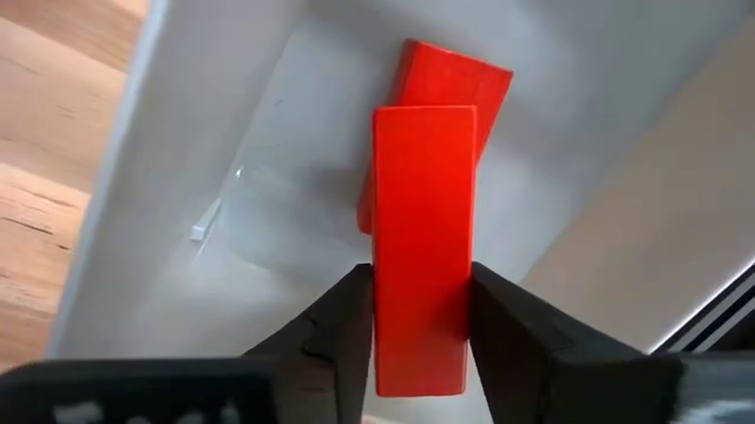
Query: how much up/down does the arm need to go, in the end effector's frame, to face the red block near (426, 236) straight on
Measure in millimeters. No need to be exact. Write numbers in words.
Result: up: eighteen millimetres
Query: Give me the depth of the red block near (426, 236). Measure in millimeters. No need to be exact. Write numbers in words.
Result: ninety-two millimetres
